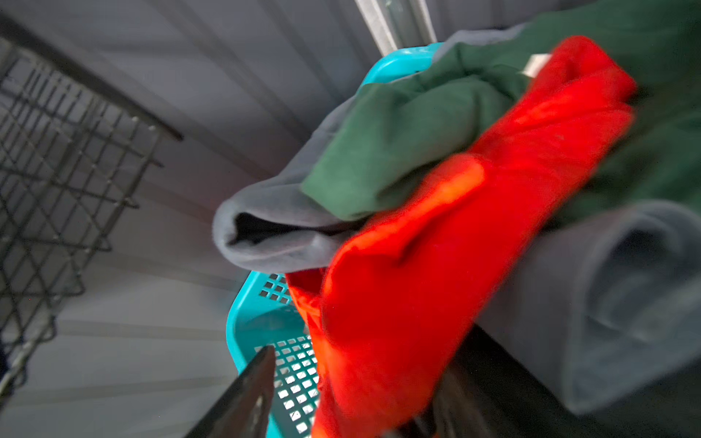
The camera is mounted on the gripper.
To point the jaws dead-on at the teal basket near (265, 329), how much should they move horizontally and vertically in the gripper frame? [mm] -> left 93 and down 140
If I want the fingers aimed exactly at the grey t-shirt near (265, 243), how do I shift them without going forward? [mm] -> left 40 and up 24
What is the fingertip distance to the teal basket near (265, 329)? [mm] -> 215
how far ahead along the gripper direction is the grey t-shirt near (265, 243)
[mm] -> 41
